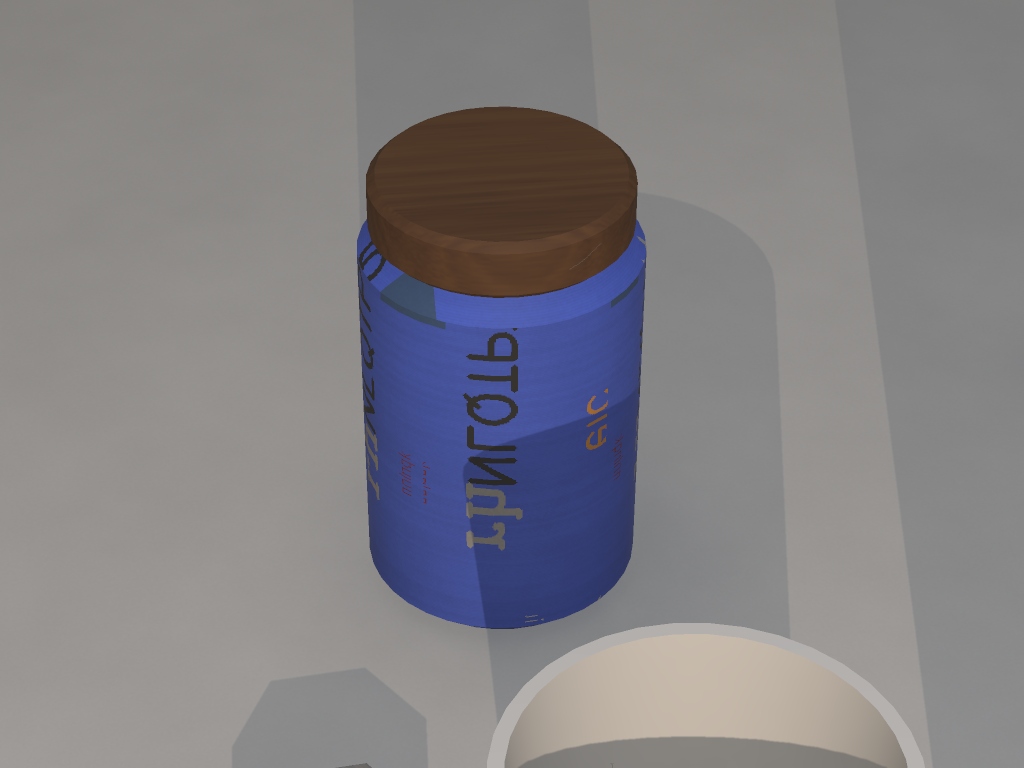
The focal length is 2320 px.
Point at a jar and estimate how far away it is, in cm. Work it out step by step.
Position in the image: (501, 364)
Opposite edges: (502, 107), (502, 628)
Span in the image = 628 − 107 = 521 px
Actual span ≈ 12.7 cm
Depth = focal length × actual span / span in the image = 2320 × 12.7 / 521 = 56.6 cm
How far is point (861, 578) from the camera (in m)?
0.596
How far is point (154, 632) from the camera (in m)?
0.579
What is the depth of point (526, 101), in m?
0.788
